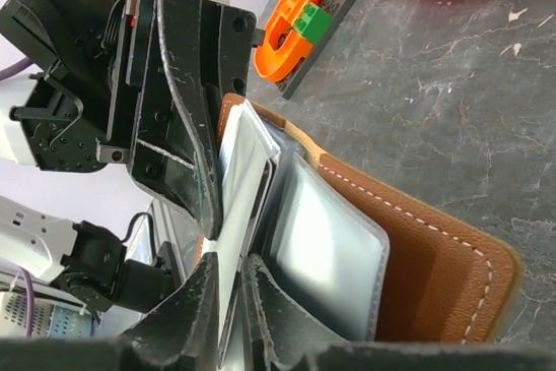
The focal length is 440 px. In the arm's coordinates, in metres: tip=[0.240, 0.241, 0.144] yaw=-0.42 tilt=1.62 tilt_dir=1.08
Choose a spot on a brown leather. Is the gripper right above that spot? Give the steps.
Brown leather: at (455, 269)
Where the gripper would land: (473, 359)
Error right in the image ≈ 0.064 m, after correcting for the viewing angle (in raw pixels, the point is left of the landing spot)
Error up in the image ≈ -0.037 m, after correcting for the viewing angle (in raw pixels, the point is above the landing spot)
Image right, in the arm's axes = (cos(yaw), sin(yaw)) = (cos(-0.42), sin(-0.42)) = (0.913, -0.408)
Image up, in the arm's axes = (-sin(yaw), cos(yaw)) = (0.408, 0.913)
Move = error right × image right + error up × image up = 0.064 × (0.913, -0.408) + (-0.037) × (0.408, 0.913) = (0.043, -0.060) m
Target = tip + move = (0.240, 0.241) + (0.043, -0.060) = (0.283, 0.181) m
Length of the move = √(0.043² + (-0.060)²) = 0.074 m
Lined up (within 0.02 m)? 0.074 ≥ 0.02, so no
